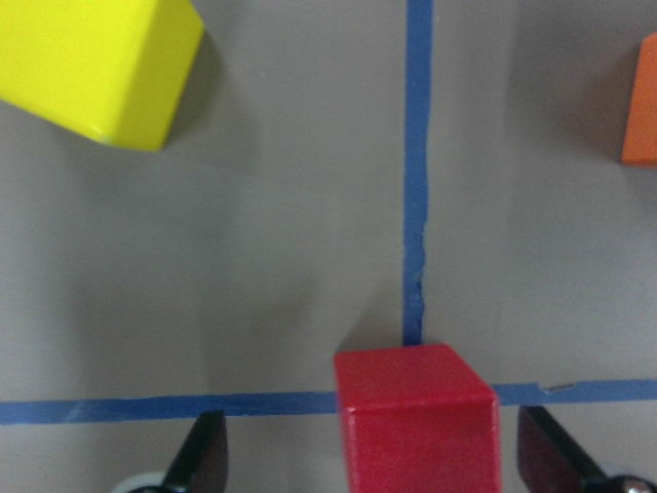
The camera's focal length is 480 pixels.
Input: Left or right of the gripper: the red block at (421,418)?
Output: right
